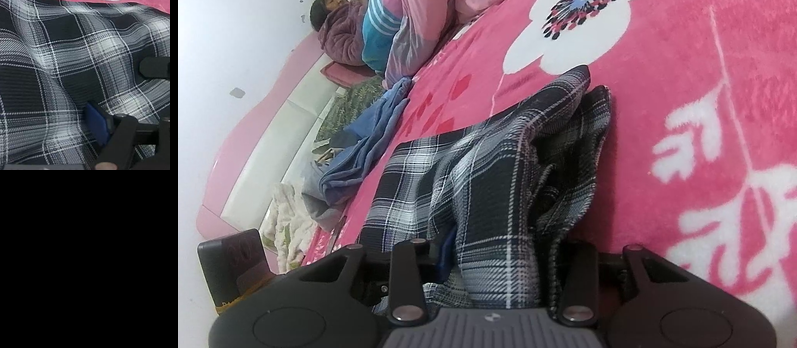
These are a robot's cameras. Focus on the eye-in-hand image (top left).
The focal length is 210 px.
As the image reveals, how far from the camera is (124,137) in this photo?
0.084 metres

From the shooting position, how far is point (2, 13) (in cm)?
14.3

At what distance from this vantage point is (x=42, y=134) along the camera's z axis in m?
0.118

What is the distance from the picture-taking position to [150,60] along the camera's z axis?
0.171 m

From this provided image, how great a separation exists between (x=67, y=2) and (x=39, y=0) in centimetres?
2.9

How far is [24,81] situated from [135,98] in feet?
0.272

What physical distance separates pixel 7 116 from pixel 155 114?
4.13 inches

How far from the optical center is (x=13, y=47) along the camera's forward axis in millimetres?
130

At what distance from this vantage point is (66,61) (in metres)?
0.151

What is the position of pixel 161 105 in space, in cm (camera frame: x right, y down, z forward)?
(6.0, 1.7, 15.8)

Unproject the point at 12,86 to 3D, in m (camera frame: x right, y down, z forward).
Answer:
(-0.041, 0.001, 0.116)

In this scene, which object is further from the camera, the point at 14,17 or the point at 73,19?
the point at 73,19

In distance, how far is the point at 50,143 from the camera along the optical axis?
11.9 cm

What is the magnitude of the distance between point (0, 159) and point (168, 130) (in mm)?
82

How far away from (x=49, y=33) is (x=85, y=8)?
57 mm

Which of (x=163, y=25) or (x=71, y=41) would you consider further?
(x=163, y=25)

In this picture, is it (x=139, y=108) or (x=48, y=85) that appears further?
(x=139, y=108)

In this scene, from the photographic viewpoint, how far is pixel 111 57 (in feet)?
0.538

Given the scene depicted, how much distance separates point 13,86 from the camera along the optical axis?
0.117m

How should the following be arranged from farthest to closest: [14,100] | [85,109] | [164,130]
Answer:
[85,109] → [14,100] → [164,130]

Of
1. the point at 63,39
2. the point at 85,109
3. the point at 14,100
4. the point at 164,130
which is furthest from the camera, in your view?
the point at 63,39

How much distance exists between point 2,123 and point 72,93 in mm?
53

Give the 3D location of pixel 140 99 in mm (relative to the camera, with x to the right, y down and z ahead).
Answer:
(42, 11, 158)
